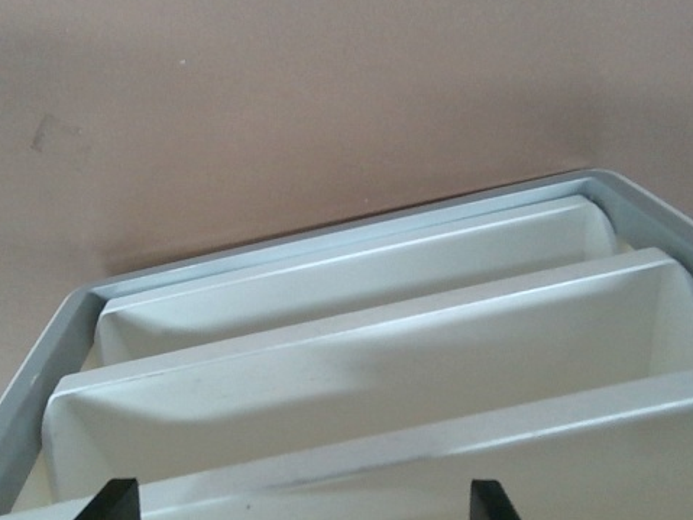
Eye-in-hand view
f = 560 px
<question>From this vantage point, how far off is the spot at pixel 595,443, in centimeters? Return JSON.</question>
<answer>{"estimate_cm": 15.9}</answer>
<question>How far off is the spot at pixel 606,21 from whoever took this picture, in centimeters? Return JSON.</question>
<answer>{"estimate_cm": 25.8}</answer>
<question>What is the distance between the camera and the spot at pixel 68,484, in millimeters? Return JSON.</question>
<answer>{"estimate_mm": 209}</answer>
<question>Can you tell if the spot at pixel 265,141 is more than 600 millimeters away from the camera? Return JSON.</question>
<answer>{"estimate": false}</answer>
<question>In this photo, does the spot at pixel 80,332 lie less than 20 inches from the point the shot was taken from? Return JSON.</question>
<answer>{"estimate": true}</answer>
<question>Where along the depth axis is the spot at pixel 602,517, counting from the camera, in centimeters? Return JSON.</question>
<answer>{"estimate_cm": 17.4}</answer>
